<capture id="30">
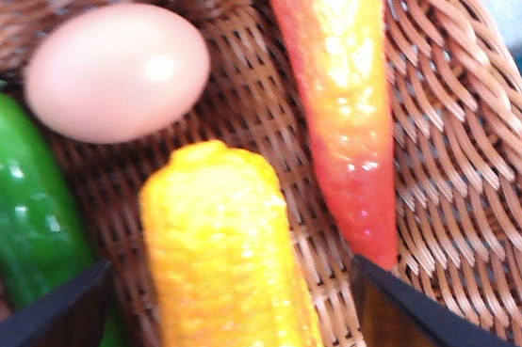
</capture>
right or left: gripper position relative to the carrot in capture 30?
left

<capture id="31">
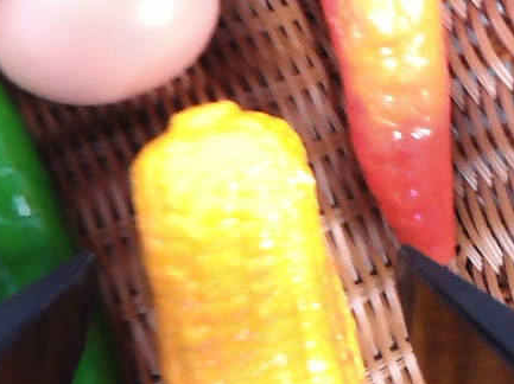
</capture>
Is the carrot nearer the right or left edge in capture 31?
right

